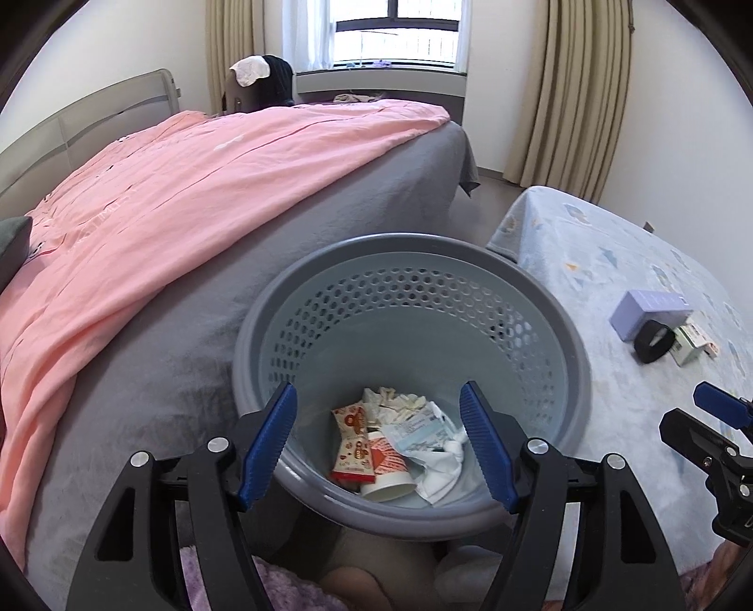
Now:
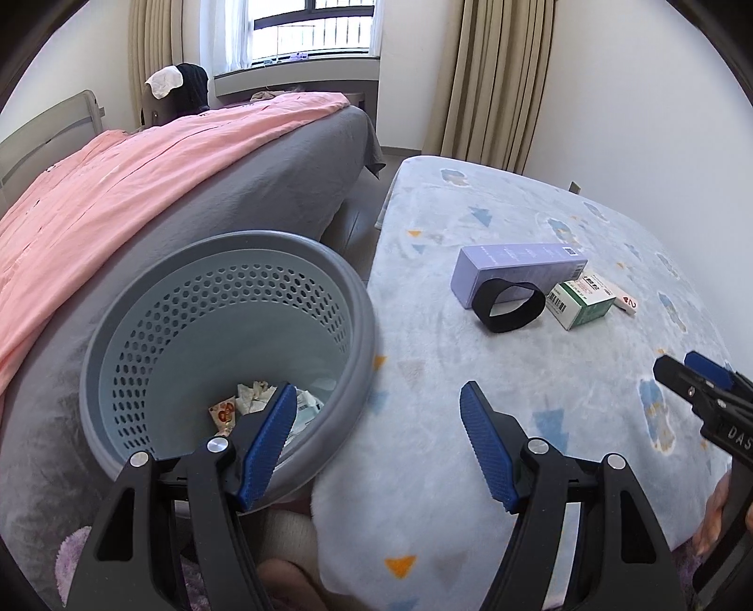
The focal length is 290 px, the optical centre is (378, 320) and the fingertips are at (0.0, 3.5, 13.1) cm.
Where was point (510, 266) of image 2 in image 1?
[658, 311]
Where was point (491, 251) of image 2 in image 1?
[645, 296]
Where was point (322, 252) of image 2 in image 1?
[519, 272]
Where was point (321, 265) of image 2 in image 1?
[517, 284]
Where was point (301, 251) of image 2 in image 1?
[495, 268]
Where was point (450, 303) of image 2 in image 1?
[613, 335]
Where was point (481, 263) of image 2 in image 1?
[644, 306]
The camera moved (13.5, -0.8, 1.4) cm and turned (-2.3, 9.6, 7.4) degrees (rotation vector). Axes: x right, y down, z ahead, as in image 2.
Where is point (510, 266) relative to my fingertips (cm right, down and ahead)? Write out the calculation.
Match in image 1: (658, 311)
Lens distortion: too large to triangulate
Depth by eye ≈ 21.6 cm
Right of the camera ≈ 10.7 cm
Down from the camera ≈ -4.4 cm
Offset = (right, down, depth) − fingertips = (10.7, -4.4, 21.6) − (0.0, 3.5, 13.1) = (10.7, -7.9, 8.5) cm
Between the fingers? no
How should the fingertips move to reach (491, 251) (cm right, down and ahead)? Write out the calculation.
Match in image 1: (645, 296)
Lens distortion: too large to triangulate
Depth by eye ≈ 22.8 cm
Right of the camera ≈ 9.6 cm
Down from the camera ≈ -5.9 cm
Offset = (right, down, depth) − fingertips = (9.6, -5.9, 22.8) − (0.0, 3.5, 13.1) = (9.6, -9.4, 9.7) cm
Between the fingers? no
